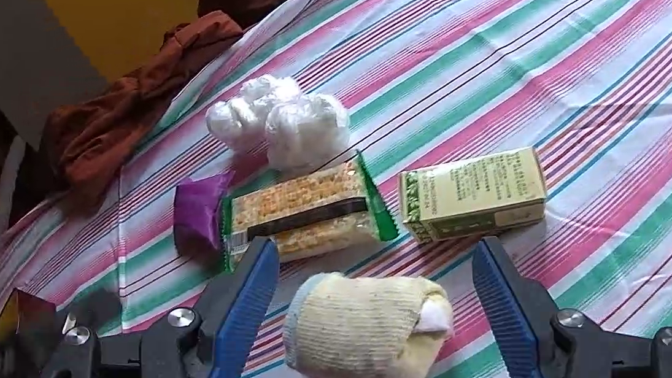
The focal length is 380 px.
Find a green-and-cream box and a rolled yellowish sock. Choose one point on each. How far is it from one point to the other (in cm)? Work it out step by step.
Green-and-cream box: pixel (472, 200), depth ≈ 17.3 cm
Rolled yellowish sock: pixel (364, 333), depth ≈ 14.4 cm
Gap across the image ≈ 7.3 cm
Depth gap = 17.3 − 14.4 = 2.9 cm
Distance = √(gap across the image² + depth gap²) = √(7.3² + 2.9²) = 7.9 cm
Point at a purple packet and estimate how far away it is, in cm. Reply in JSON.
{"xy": [196, 213], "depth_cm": 23.9}
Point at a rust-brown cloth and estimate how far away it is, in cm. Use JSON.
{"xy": [150, 94], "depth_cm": 33.6}
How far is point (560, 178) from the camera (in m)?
0.193
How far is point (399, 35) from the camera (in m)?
0.304
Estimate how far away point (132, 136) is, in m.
0.332
